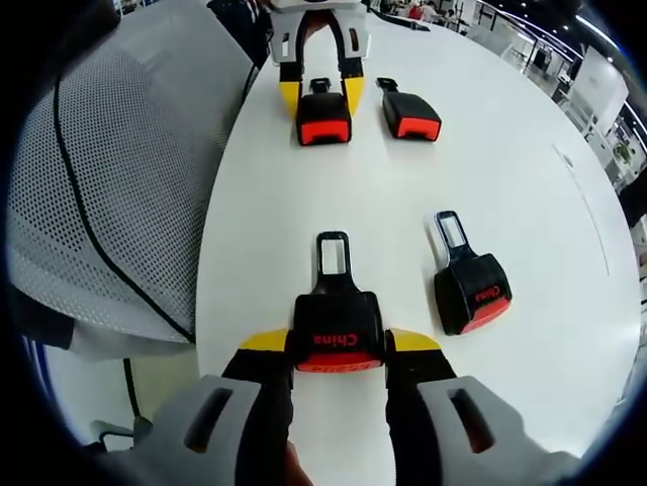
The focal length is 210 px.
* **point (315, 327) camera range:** 4.5in
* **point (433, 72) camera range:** 11.8in
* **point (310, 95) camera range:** 7.5in
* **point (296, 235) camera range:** 6.1in
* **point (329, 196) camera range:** 6.6in
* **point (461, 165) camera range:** 7.4in
